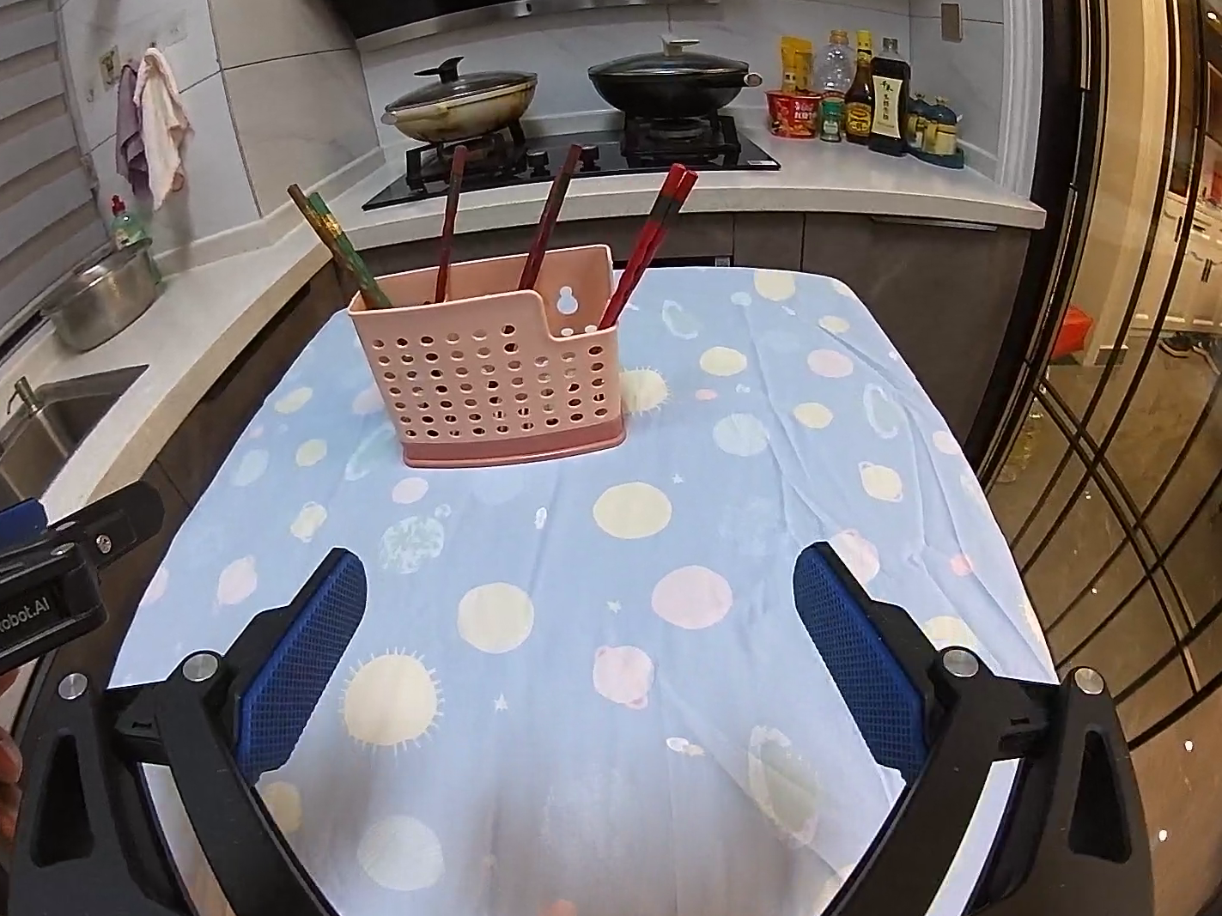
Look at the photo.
Q1. Can I get the width of the pink perforated utensil holder @ <503, 373> in cm? Round it. Don't use digits.
A1. Eighteen centimetres

Q2. What's the distance to the pink perforated utensil holder @ <503, 373> from the camera position in cm? Round it. Don't use digits.
A2. Thirty-seven centimetres

Q3. Which is more close to camera, the dark red chopstick @ <460, 151> or the blue planet-print cloth @ <580, 724>?
A3. The blue planet-print cloth

Q4. Checking: how far is the blue planet-print cloth @ <580, 724> from the dark red chopstick @ <460, 151> in cm? Round it. Don't use digits.
A4. Thirty-eight centimetres

